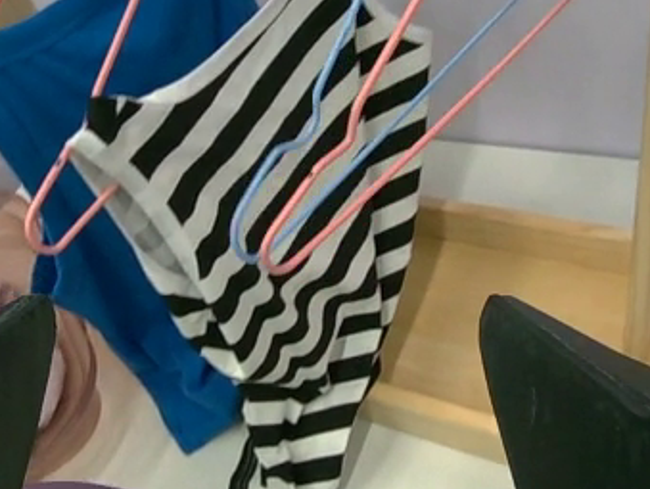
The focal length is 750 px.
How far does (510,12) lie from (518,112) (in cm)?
13.3

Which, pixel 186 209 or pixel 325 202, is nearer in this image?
pixel 186 209

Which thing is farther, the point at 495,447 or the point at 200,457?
the point at 200,457

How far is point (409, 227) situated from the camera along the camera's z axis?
668 mm

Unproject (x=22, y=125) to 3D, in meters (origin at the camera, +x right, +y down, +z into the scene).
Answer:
(-0.207, -0.081, 0.496)

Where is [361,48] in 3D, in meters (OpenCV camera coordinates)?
(0.029, -0.161, 0.615)

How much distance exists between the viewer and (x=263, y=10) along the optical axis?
19.78 inches

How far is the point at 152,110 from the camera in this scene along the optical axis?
0.426m

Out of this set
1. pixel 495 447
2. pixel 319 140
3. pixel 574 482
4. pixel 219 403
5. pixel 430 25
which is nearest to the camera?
pixel 574 482

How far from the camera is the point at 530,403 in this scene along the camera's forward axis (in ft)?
0.411

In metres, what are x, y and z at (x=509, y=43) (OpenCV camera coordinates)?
(0.192, -0.211, 0.790)

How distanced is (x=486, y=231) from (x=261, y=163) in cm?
33.7

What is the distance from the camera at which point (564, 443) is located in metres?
0.111

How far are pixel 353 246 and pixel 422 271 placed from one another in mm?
204

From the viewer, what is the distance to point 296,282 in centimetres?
56.4

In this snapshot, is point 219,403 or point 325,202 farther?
point 219,403

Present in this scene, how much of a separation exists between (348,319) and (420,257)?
0.201 meters

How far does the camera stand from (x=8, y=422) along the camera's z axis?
4.79 inches

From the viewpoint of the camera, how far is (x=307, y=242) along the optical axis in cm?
57.0

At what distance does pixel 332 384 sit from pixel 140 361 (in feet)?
0.635

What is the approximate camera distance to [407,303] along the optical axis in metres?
0.770

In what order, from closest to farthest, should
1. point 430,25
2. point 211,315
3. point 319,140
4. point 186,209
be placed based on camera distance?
point 186,209 → point 211,315 → point 319,140 → point 430,25

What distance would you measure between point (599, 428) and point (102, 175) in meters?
0.362
